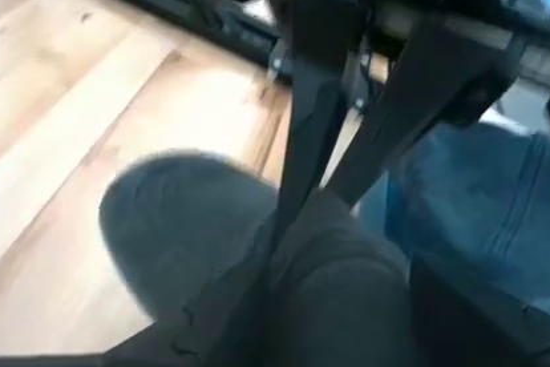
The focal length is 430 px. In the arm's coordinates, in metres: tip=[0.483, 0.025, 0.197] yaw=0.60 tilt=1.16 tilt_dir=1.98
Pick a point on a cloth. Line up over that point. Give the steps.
Cloth: pixel (502, 198)
Spot straight below the gripper: (344, 268)
Offset right in the picture ≈ 0.175 m
Offset up in the picture ≈ 0.149 m
Picture right, in the arm's axes = (cos(yaw), sin(yaw)) = (cos(0.60), sin(0.60)) = (0.825, 0.565)
Picture up, in the arm's axes = (-sin(yaw), cos(yaw)) = (-0.565, 0.825)
Move = offset right × picture right + offset up × picture up = 0.175 × (0.825, 0.565) + 0.149 × (-0.565, 0.825) = (0.060, 0.222) m
Target = tip + move = (0.483, 0.025) + (0.060, 0.222) = (0.543, 0.247) m
Length of the move = √(0.060² + 0.222²) = 0.230 m
Already lined up (within 0.02 m)? 0.230 ≥ 0.02, so no
